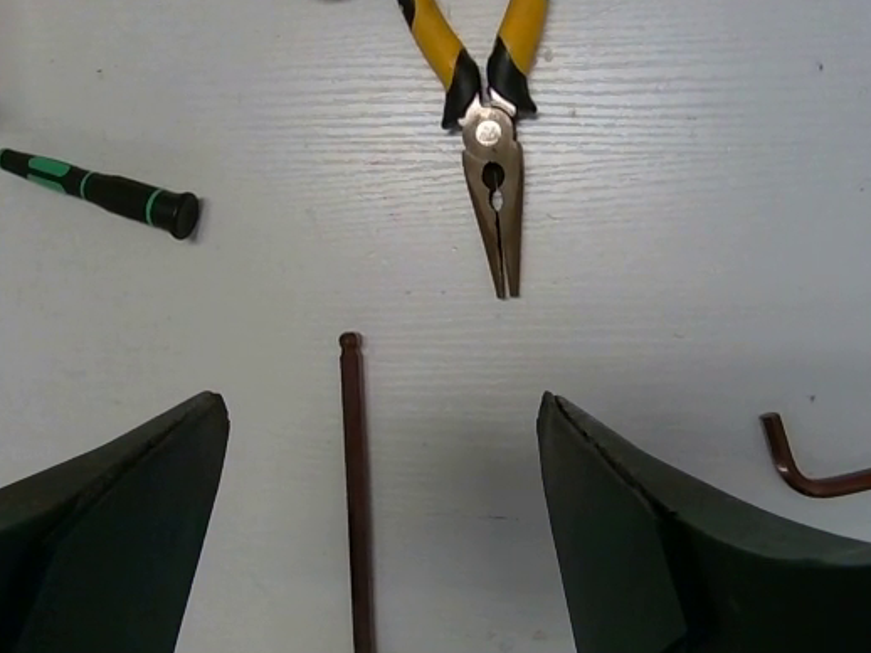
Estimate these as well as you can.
[request] In the camera image, which way does the gripper travel when it goes straight from the yellow-handled pliers located at (x=485, y=113) over to the thin screwdriver located at (x=170, y=211): right or left?
[reply] Left
[request] If the yellow-handled pliers located at (x=485, y=113) started tipping sideways toward the thin screwdriver located at (x=170, y=211), which side of the yellow-handled pliers located at (x=485, y=113), left or right as the camera sees it, would need a brace?
[reply] Left
[request] If a scanner read this picture from top to bottom, which of the thin screwdriver located at (x=170, y=211) or the yellow-handled pliers located at (x=485, y=113) would get scanned first?
[reply] The yellow-handled pliers
